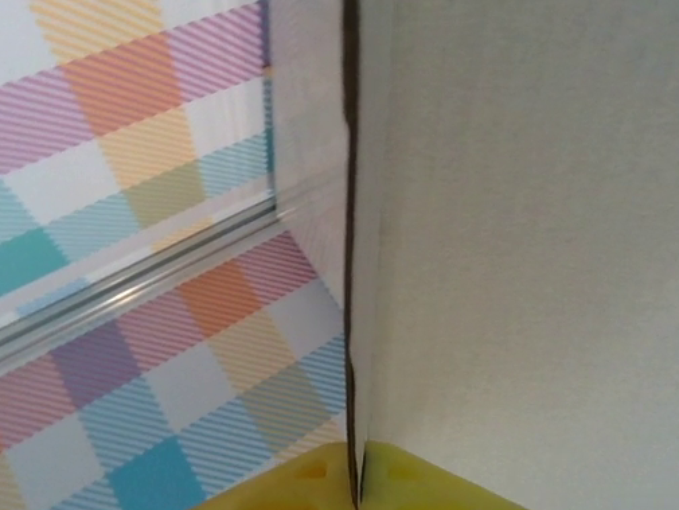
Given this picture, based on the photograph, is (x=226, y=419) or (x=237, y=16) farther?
(x=226, y=419)

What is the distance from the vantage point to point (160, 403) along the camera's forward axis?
25.65 inches

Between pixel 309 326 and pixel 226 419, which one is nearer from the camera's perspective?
pixel 226 419

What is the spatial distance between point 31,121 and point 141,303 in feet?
1.04

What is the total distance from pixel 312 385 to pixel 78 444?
0.29 m

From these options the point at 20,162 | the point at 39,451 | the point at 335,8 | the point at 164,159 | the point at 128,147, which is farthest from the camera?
the point at 39,451

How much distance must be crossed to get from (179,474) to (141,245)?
0.934 feet

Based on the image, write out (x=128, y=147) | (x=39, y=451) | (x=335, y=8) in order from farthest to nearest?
(x=39, y=451) > (x=128, y=147) > (x=335, y=8)

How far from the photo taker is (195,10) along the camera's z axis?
0.44 meters

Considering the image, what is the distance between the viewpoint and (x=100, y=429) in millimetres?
631

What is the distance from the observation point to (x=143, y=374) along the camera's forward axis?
0.67 metres

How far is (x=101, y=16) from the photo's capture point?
15.91 inches

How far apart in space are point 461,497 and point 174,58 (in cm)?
47.9

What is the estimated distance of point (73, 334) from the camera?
2.226 ft

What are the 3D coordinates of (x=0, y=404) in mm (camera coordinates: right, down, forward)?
(-411, 181, 634)

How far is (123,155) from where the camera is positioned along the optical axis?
1.745 feet

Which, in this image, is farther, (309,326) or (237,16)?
(309,326)

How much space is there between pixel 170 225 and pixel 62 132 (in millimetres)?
219

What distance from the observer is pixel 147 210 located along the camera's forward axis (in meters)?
0.62

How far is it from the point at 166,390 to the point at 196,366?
0.05 metres

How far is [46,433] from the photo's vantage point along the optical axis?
624 millimetres

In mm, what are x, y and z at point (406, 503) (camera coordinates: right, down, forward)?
(9, 33, 69)

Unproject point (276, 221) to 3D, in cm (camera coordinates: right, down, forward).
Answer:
(-9.1, -4.8, 76.6)
